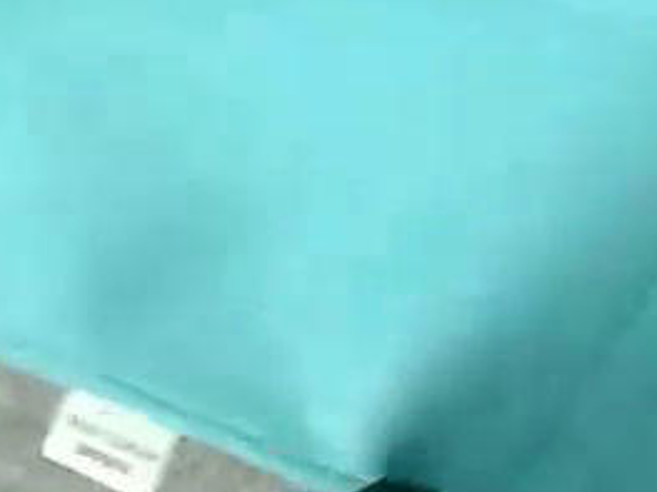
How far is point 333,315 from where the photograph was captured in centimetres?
13.8

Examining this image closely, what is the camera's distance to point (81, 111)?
0.13 meters

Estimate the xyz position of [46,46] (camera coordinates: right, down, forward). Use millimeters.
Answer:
(-30, -21, 131)

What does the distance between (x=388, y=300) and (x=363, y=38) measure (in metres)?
0.03

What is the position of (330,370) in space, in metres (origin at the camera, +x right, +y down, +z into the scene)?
(0.000, 0.016, 0.142)

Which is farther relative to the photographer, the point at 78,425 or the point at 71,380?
the point at 78,425

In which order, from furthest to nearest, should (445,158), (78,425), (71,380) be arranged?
(78,425) > (71,380) > (445,158)

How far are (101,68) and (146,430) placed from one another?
65 millimetres

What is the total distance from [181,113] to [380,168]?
0.076 feet

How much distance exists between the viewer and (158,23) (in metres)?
0.13

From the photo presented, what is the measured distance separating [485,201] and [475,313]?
0.59 inches

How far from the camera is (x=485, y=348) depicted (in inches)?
5.23

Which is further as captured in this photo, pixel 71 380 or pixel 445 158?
pixel 71 380

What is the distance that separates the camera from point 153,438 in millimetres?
176

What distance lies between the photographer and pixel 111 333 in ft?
0.49

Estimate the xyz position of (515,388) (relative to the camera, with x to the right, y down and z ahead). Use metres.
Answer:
(0.023, 0.017, 0.135)

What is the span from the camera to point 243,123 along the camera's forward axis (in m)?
0.13

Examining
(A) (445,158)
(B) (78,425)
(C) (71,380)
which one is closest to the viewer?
(A) (445,158)

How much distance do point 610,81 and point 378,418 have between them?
0.174ft

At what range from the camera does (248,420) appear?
152mm

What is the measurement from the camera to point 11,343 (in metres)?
0.16

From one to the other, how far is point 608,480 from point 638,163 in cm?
4.7
